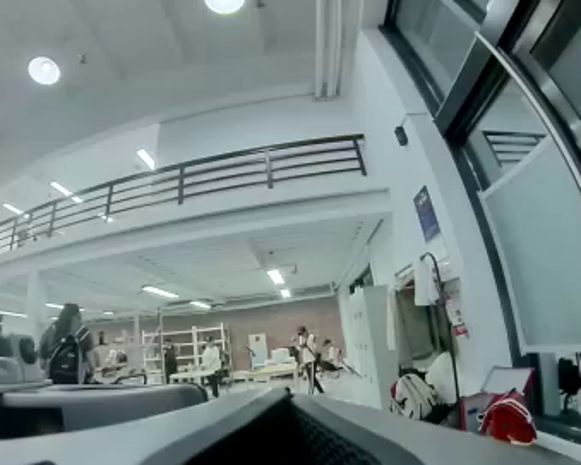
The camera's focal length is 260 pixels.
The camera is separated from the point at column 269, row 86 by 3.747 meters.
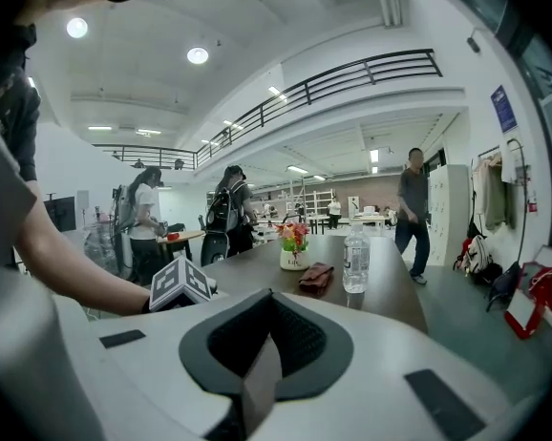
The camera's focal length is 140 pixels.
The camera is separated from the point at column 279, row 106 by 2.737 meters.
